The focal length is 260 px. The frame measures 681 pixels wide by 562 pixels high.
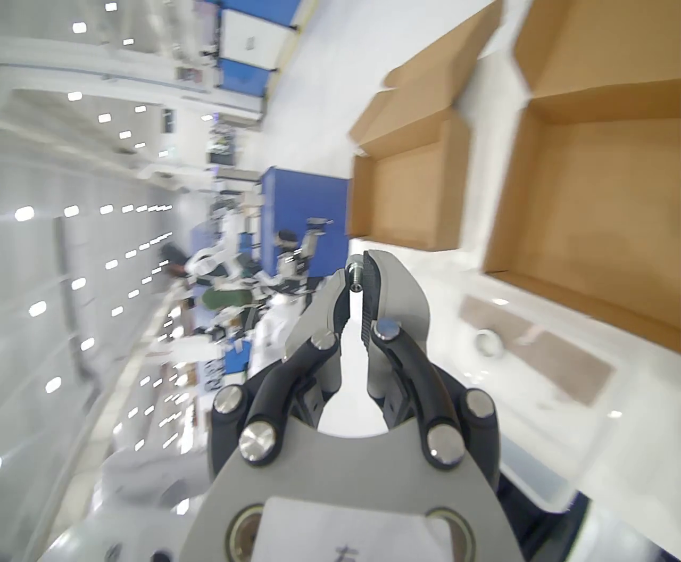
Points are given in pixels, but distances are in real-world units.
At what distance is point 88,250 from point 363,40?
5.34m

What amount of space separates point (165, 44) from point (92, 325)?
4777 mm

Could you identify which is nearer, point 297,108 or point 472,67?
point 472,67

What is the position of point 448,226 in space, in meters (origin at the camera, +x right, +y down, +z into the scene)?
(0.170, -0.069, 0.434)

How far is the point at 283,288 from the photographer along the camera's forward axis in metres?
0.55

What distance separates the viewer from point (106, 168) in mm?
4638

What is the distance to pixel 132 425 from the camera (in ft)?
13.62

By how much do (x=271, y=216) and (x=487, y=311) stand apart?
1.18 m

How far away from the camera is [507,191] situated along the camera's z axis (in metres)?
0.32

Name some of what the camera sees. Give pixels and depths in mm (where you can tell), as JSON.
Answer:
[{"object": "ring", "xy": [486, 341]}, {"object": "small silver bolt", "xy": [354, 276], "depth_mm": 123}]

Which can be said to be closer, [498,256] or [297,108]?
[498,256]

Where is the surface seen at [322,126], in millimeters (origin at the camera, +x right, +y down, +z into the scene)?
(-294, -1597, 2864)

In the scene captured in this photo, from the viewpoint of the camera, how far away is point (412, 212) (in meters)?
0.56

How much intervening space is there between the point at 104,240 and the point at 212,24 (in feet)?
13.65

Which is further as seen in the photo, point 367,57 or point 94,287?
point 94,287

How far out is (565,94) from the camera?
26.0 cm

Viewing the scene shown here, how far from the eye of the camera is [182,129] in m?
5.12

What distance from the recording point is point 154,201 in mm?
5984
